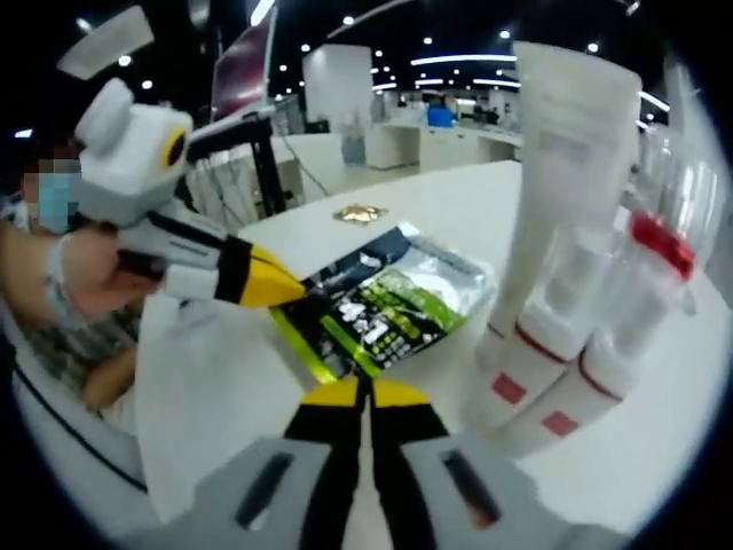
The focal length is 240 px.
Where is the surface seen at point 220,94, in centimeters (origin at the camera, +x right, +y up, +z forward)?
(-38.5, 47.1, 40.5)

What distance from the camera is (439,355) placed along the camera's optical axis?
6.08 inches

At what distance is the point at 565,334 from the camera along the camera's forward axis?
5.3 centimetres

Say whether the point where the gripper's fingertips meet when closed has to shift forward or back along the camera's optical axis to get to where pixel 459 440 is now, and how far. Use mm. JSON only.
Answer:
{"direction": "back", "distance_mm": 73}

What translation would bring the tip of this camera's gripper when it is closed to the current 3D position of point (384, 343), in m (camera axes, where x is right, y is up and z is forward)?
(-0.001, 0.013, 0.014)

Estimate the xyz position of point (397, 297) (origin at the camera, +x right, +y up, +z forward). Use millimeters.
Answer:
(21, -16, 163)

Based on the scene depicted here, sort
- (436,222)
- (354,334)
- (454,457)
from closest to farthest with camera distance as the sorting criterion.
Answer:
(454,457), (354,334), (436,222)

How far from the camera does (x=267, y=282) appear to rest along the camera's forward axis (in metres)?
0.14

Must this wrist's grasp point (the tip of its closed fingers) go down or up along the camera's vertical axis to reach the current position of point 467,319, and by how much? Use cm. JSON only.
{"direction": "up", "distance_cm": 2.5}

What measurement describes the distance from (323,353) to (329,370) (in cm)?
1.2

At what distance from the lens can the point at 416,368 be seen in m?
0.15

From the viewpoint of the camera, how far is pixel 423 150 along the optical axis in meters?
2.58

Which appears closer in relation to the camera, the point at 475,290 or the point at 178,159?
the point at 178,159

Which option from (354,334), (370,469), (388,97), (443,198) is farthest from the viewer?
(388,97)

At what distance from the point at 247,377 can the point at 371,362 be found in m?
0.09

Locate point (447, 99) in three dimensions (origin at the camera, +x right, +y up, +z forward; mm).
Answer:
(1519, 3301, 3458)

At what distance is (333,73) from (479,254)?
410.7 centimetres

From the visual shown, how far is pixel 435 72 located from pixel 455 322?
18.091ft

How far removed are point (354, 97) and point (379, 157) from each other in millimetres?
1221

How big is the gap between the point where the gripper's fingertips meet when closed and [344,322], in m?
0.04

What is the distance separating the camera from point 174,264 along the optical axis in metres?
0.10

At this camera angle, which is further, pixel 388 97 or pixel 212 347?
pixel 388 97

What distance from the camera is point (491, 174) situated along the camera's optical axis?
542mm

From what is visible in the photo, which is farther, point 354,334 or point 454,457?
point 354,334

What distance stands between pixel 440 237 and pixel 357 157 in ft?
12.65

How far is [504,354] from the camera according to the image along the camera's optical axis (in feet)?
0.26

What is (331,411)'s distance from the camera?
75 mm
